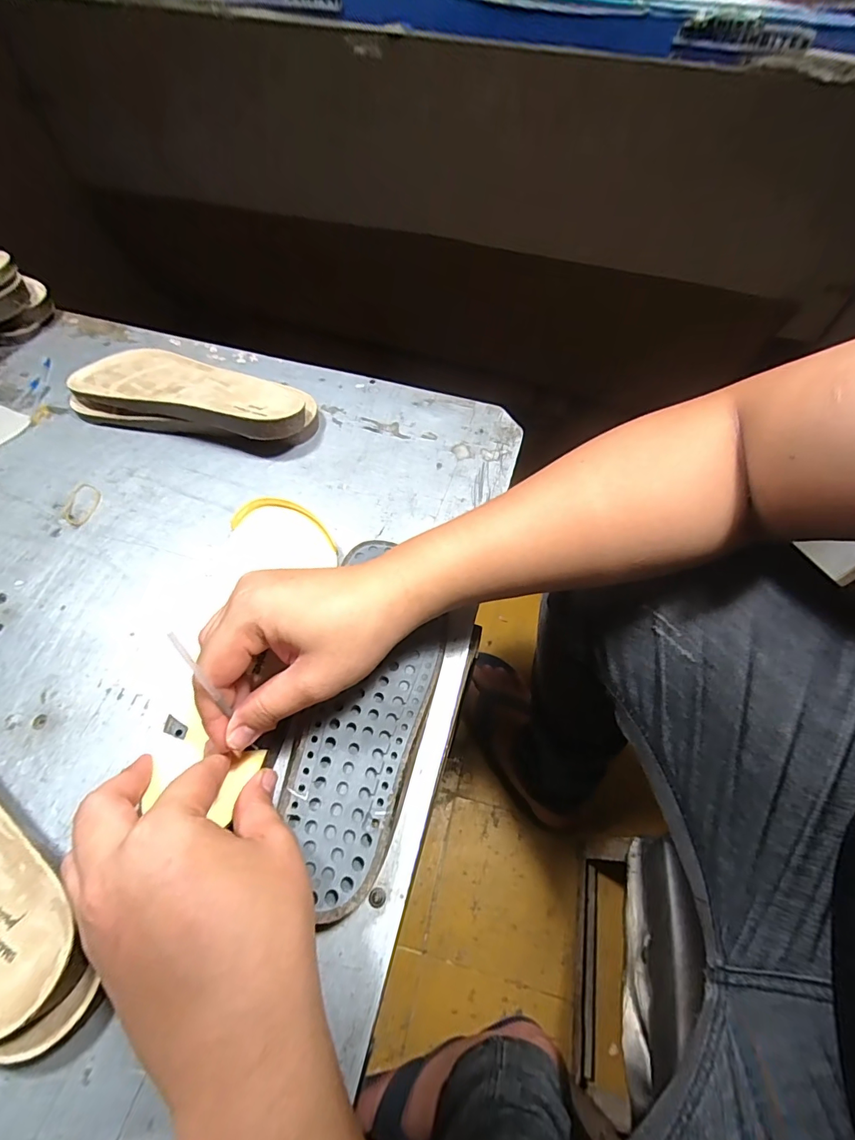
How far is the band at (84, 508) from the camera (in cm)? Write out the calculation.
Opposite edges: (92, 485), (71, 526)
Real span ≈ 4.5 cm
Apparent span = √((92 - 71)² + (526 - 485)²) = 46 px
Focal length ≈ 460 px
Depth = focal length × real span / apparent span = 460 × 4.5 / 46 = 45.0 cm
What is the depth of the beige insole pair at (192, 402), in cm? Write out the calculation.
Opposite edges: (67, 379), (317, 408)
Real span ≈ 27.3 cm
Apparent span = √((317 - 67)² + (408 - 379)²) = 252 px
Depth = focal length × real span / apparent span = 460 × 27.3 / 252 = 49.8 cm
